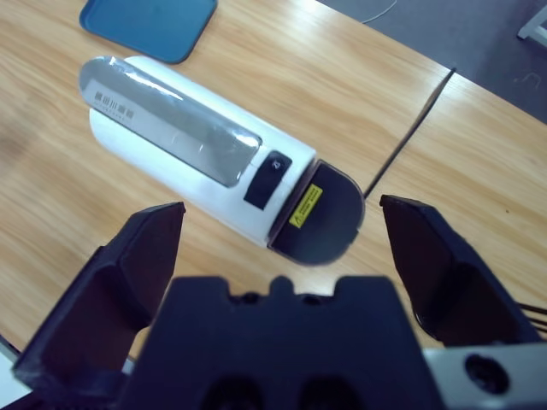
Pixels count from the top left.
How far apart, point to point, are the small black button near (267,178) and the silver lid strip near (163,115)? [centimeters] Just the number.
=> 10.0
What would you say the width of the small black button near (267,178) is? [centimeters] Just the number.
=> 2.1
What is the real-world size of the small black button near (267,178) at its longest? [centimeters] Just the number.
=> 4.8
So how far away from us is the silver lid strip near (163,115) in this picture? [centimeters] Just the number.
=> 20.9
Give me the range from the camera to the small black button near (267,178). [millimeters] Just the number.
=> 204
